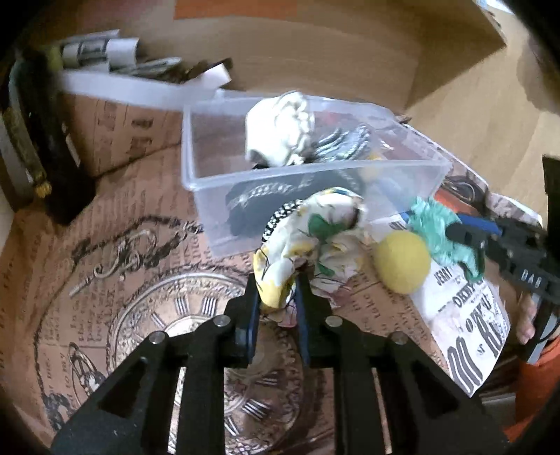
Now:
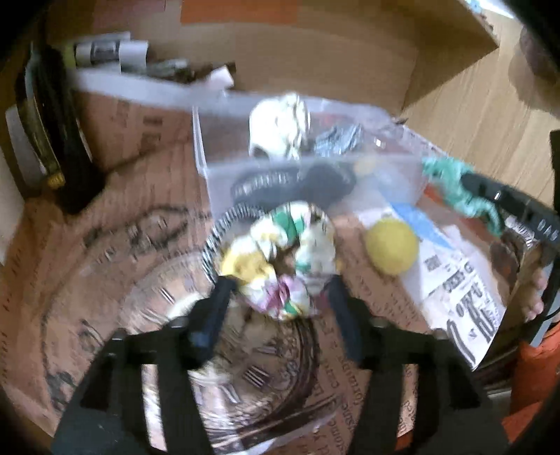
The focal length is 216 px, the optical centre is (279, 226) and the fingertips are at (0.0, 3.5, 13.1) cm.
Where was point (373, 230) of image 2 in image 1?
[383, 243]
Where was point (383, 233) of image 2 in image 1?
[392, 247]
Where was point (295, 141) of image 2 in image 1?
[297, 144]
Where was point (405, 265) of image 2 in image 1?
[416, 280]
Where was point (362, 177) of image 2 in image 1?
[370, 183]
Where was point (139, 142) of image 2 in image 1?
[128, 146]
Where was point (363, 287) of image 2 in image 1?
[371, 307]
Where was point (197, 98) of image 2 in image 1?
[190, 98]
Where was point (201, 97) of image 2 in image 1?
[194, 97]
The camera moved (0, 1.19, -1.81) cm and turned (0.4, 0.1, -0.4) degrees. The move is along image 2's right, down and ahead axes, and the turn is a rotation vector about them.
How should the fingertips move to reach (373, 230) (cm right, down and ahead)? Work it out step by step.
In image 1: (383, 243)
Lens distortion: too large to triangulate
Depth ~ 16.1 cm
Right of the camera ~ 7.5 cm
Down from the camera ~ 0.3 cm
Offset = (right, down, depth) - fingertips = (7.5, 0.3, 16.1) - (0.0, 3.5, 13.1) = (7.5, -3.2, 3.0) cm
Between the fingers? no
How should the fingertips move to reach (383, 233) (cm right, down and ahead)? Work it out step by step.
In image 1: (392, 247)
Lens distortion: too large to triangulate
Depth ~ 15.4 cm
Right of the camera ~ 8.0 cm
Down from the camera ~ 0.5 cm
Offset = (right, down, depth) - fingertips = (8.0, 0.5, 15.4) - (0.0, 3.5, 13.1) = (8.0, -3.0, 2.3) cm
Between the fingers? no
